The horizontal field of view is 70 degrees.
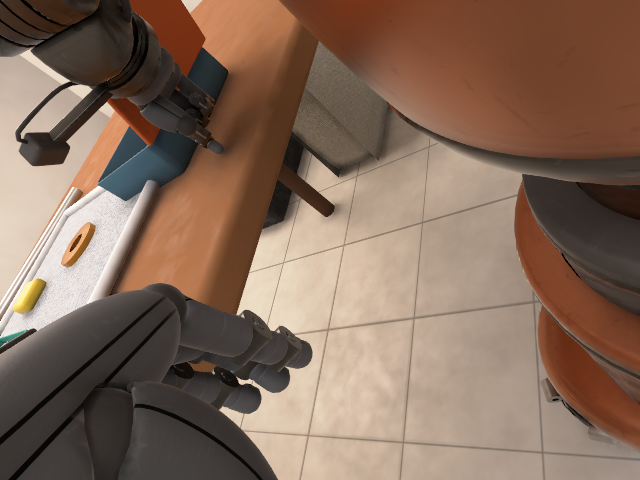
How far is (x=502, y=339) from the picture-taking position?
98.2cm

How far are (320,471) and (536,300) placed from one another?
663mm

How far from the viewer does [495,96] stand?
0.558 ft

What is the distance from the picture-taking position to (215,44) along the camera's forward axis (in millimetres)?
756

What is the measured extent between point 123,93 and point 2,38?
0.086 metres

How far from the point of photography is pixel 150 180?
54.3cm

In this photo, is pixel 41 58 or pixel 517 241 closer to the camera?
pixel 41 58

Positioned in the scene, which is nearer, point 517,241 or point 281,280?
point 517,241

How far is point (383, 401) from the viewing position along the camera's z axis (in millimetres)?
1107

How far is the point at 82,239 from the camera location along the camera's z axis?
0.620 metres

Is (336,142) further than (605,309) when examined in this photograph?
Yes

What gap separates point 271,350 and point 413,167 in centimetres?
138.6

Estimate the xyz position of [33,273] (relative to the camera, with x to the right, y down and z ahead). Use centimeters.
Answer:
(-48.4, 5.7, 76.5)

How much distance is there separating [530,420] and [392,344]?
0.384 metres

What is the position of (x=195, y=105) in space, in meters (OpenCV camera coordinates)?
(-0.119, -0.128, 0.432)

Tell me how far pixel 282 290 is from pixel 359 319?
0.413 meters

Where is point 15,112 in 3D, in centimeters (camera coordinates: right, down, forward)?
(-221.2, -92.6, 329.0)

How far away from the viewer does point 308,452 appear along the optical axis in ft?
3.884

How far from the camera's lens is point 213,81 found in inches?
22.77

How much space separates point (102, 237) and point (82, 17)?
1.206 ft

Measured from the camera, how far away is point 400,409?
1.064 m

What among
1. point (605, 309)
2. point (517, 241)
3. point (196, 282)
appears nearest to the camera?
point (196, 282)

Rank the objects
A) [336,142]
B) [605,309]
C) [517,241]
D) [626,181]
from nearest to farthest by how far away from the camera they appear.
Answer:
[626,181] < [605,309] < [517,241] < [336,142]
